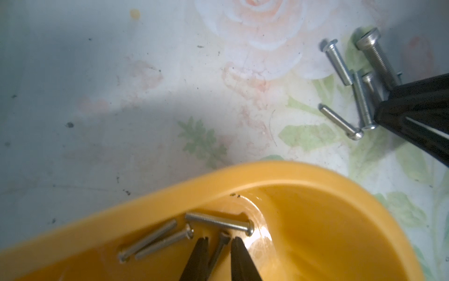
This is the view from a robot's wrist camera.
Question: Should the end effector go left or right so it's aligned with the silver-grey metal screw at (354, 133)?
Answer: right

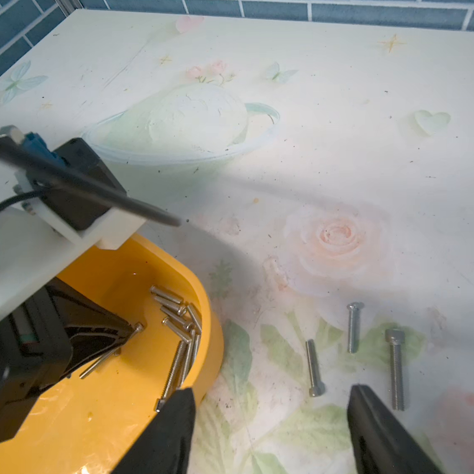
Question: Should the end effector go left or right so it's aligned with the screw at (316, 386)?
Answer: right

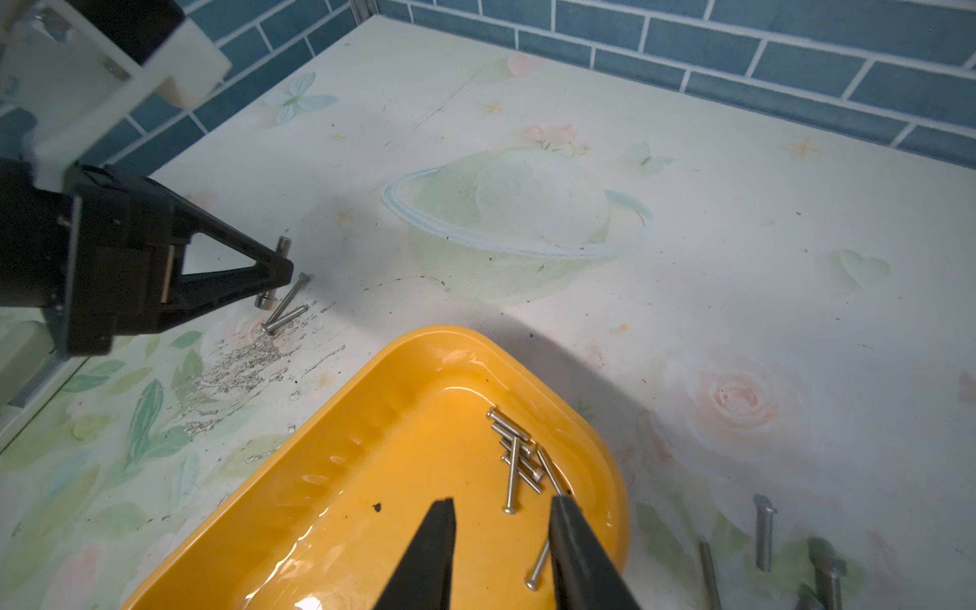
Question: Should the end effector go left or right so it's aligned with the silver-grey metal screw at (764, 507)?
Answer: right

